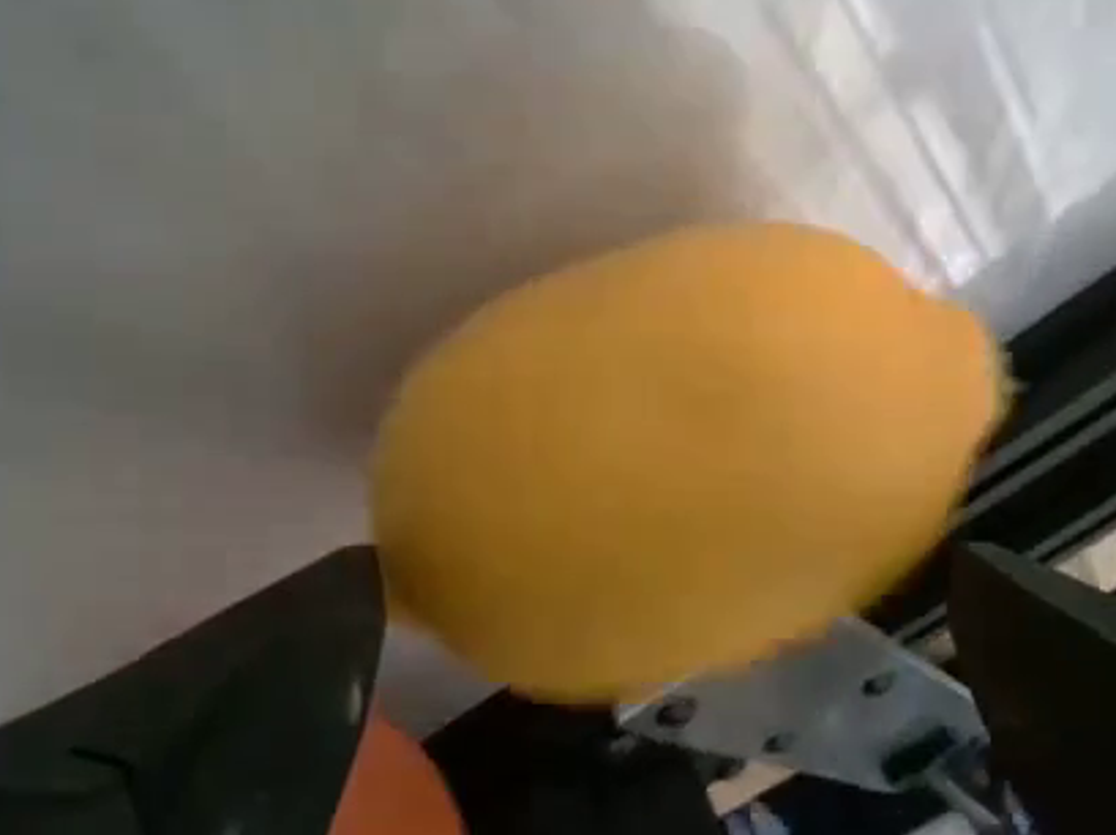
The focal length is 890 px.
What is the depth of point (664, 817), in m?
0.20
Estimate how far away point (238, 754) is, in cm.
7.3
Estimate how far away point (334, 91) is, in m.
0.10
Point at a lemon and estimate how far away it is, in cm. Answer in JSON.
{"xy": [686, 459], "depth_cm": 10.0}
